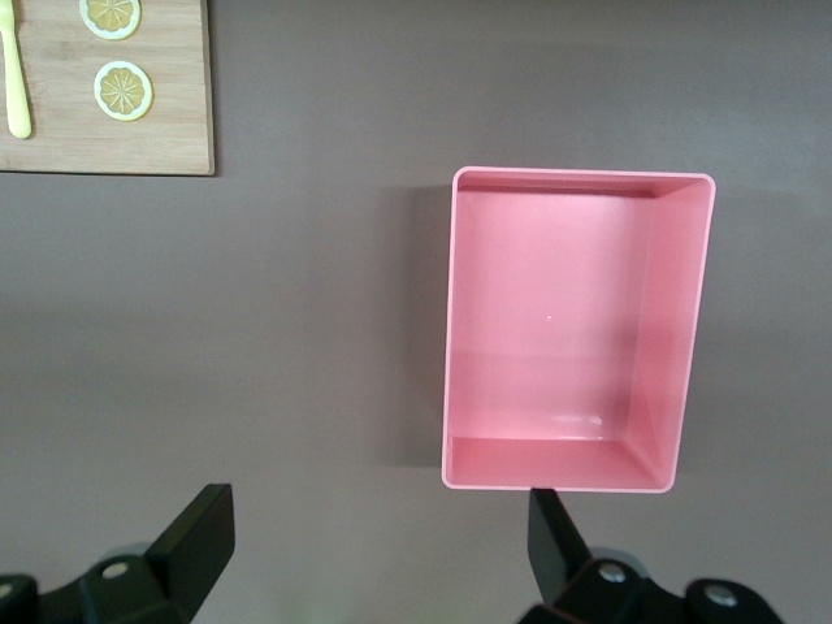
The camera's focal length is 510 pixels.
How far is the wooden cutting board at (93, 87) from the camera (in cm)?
53.8
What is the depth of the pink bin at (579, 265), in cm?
52.5
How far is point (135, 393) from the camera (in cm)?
60.4
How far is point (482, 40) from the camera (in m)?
0.524
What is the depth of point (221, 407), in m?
0.607
